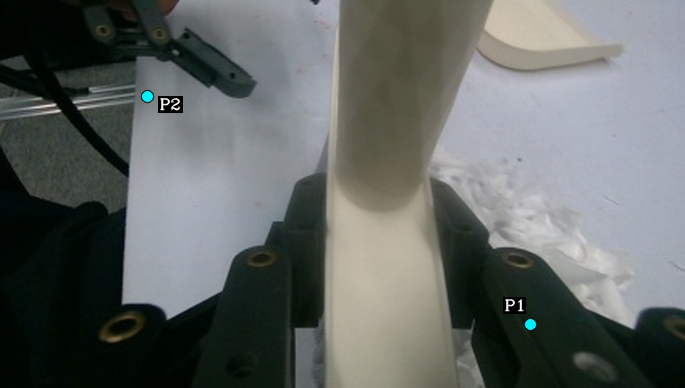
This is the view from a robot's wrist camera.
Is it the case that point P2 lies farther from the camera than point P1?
yes
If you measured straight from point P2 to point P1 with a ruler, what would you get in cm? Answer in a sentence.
It's about 25 cm.
